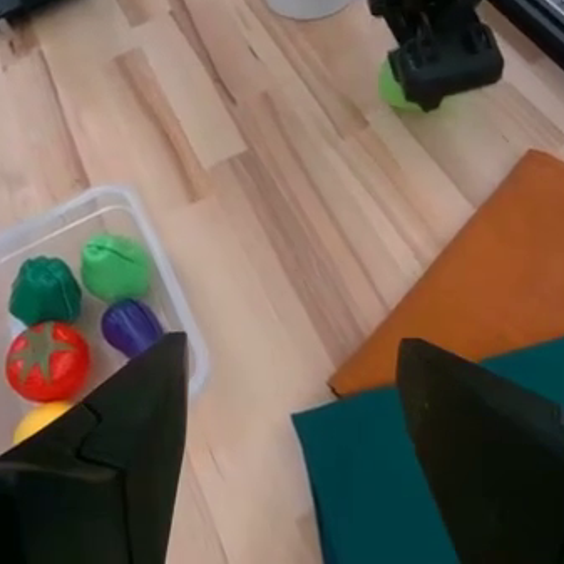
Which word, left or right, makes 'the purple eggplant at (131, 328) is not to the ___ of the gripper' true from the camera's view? Right.
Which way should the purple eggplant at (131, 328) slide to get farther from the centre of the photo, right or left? Left.
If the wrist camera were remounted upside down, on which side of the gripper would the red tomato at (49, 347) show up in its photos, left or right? Right.
